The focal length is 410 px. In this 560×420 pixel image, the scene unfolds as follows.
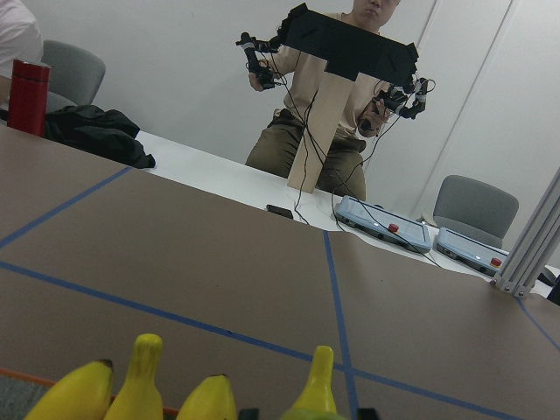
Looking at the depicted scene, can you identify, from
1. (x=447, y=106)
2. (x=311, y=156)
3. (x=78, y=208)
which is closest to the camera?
(x=78, y=208)

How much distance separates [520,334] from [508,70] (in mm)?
2354

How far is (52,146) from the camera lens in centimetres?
75.7

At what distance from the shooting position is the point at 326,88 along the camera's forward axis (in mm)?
1314

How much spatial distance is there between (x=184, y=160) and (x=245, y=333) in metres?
0.952

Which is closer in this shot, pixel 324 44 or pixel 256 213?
pixel 256 213

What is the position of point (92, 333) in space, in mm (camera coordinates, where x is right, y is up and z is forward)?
(-173, -113, 374)

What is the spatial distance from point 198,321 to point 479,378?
36.0 centimetres

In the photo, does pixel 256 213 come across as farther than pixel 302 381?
Yes

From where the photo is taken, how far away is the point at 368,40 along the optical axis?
4.103 feet

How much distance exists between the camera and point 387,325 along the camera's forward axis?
554 mm

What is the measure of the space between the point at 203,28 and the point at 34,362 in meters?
2.482

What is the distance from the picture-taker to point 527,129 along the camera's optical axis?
8.544ft

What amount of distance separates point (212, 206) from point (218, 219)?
0.053 m

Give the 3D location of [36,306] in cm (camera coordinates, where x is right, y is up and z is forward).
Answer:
(-23.0, -9.0, 38.2)

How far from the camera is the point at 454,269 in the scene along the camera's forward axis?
1181 mm

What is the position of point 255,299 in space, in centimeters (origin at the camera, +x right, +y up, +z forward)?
(-3.1, -11.1, 51.1)

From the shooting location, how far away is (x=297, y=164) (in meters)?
1.399

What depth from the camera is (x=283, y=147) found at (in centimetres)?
164.3

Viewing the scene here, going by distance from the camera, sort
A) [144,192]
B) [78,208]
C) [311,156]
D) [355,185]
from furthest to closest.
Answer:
[355,185], [311,156], [144,192], [78,208]

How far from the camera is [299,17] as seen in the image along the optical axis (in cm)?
123.6

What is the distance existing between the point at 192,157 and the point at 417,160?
1.824 meters

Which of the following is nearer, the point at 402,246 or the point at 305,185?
the point at 402,246
